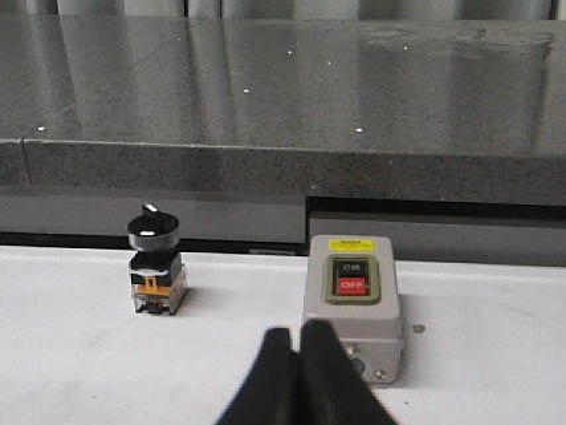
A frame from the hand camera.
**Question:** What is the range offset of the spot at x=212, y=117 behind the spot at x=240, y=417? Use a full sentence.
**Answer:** Measured from the camera, the spot at x=212, y=117 sits behind the spot at x=240, y=417 by 19.0 inches.

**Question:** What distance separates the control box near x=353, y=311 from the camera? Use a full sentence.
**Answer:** In this image, the depth of the control box near x=353, y=311 is roughly 14.9 inches.

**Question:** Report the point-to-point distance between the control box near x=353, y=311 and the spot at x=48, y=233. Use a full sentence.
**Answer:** Between the control box near x=353, y=311 and the spot at x=48, y=233, the distance is 12.0 inches.

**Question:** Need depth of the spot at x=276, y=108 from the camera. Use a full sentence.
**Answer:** The image puts the spot at x=276, y=108 at a depth of 23.3 inches.

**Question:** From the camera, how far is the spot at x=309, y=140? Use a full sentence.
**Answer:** From the viewpoint of this photo, the spot at x=309, y=140 is 20.1 inches away.

